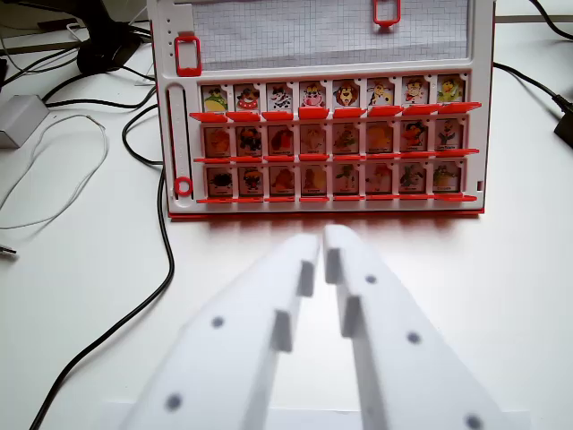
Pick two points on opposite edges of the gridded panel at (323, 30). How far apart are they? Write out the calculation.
Physical span ≈ 23.9 cm
Edges: (199, 36), (466, 24)
Apparent span = sqrt((466 - 199)^2 + (36 - 24)^2) = 267 px
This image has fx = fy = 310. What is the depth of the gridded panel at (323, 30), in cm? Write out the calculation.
Depth = focal length * physical span / apparent span = 310 * 23.9 / 267 = 27.7 cm
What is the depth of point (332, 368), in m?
0.226
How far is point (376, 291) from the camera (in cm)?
7.3
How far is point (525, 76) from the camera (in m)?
0.419
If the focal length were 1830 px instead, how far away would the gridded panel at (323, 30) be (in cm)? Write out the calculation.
Depth = focal length * physical span / apparent span = 1830 * 23.9 / 267 = 163.8 cm
